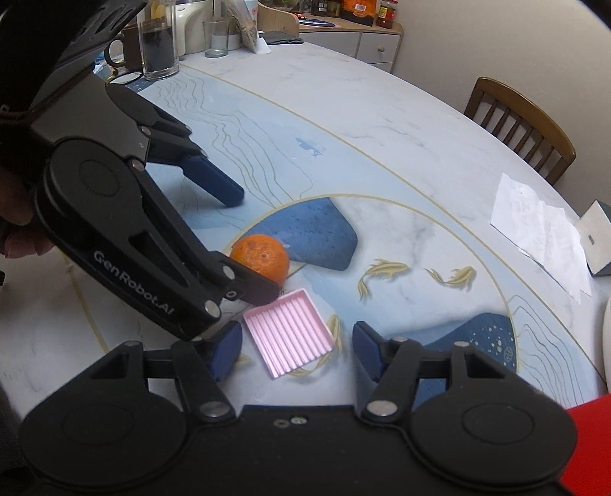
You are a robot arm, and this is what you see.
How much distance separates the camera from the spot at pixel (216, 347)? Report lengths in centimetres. 10.9 cm
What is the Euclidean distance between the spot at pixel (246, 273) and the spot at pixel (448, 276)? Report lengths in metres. 0.164 m
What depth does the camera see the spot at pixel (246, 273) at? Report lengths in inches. 5.6 in
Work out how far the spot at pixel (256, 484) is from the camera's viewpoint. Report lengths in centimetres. 3.6 cm
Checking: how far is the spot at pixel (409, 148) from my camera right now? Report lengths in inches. 12.1 in
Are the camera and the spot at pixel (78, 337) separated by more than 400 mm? no
